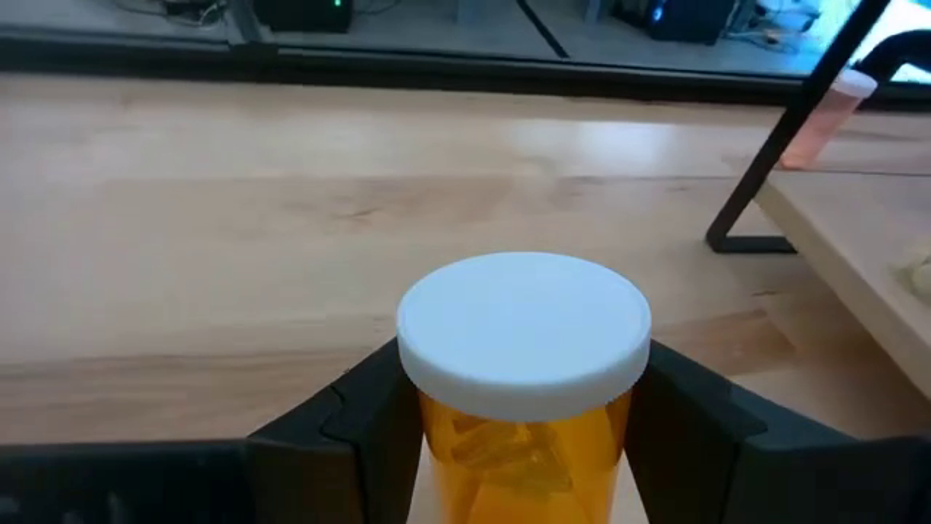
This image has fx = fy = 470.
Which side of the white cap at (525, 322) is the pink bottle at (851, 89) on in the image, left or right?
Right
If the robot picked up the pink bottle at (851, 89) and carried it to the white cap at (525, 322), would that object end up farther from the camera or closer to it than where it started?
Closer
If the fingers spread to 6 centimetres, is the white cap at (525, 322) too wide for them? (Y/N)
N
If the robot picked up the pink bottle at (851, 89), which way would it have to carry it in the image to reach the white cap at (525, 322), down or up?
Down
